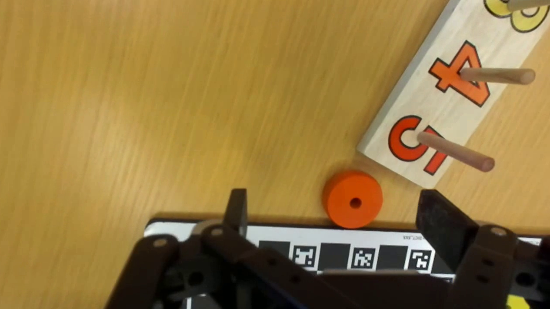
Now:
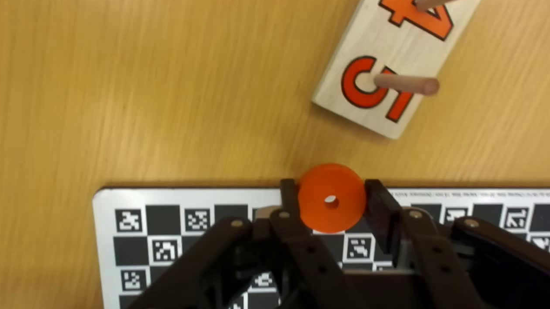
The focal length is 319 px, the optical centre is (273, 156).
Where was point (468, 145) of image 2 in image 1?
[489, 195]
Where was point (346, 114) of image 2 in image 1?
[390, 165]
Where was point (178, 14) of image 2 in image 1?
[246, 65]
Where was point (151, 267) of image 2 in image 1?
hidden
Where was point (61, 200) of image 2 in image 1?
[109, 229]
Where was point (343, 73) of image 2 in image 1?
[391, 129]
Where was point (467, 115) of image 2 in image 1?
hidden
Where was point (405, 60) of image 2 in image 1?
[445, 121]
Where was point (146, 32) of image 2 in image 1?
[213, 80]
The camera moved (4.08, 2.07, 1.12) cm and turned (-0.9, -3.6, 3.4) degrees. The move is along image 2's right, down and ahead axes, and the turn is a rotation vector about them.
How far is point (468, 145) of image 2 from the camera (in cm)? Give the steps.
Match in image 1: (489, 195)
Lens distortion: small
Corrected for the turn = (489, 195) rotated by (0.9, 3.6, -3.4) degrees = (521, 178)
Shift in x = 521 − 468 = 53 px
Pixels from centre = 521 − 273 = 248 px
Depth = (focal length × move right − pixels from centre × move ahead) ÷ shift = (319 × 4.08 − 248 × 1.12) ÷ 53 = (1301.52 − 277.76) ÷ 53 = 1023.76 ÷ 53 = 19.3 cm
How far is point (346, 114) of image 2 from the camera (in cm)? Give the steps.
Match in image 1: (390, 165)
Lens distortion: small
Corrected for the turn = (390, 165) rotated by (0.9, 3.6, -3.4) degrees = (413, 152)
Shift in x = 413 − 346 = 67 px
Pixels from centre = 413 − 273 = 140 px
Depth = (focal length × move right − pixels from centre × move ahead) ÷ shift = (319 × 4.08 − 140 × 1.12) ÷ 67 = (1301.52 − 156.8) ÷ 67 = 1144.72 ÷ 67 = 17.1 cm
